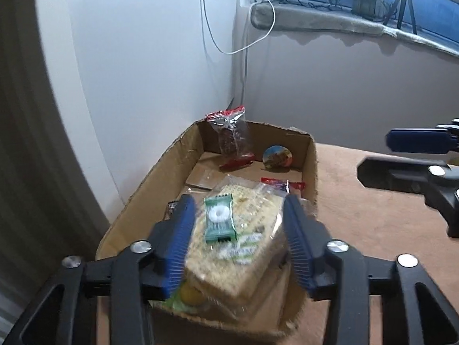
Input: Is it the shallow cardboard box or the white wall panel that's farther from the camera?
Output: the shallow cardboard box
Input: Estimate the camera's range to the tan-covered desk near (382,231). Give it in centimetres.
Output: 25.4 cm
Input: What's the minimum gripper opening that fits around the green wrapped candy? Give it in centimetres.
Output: 2.3 cm
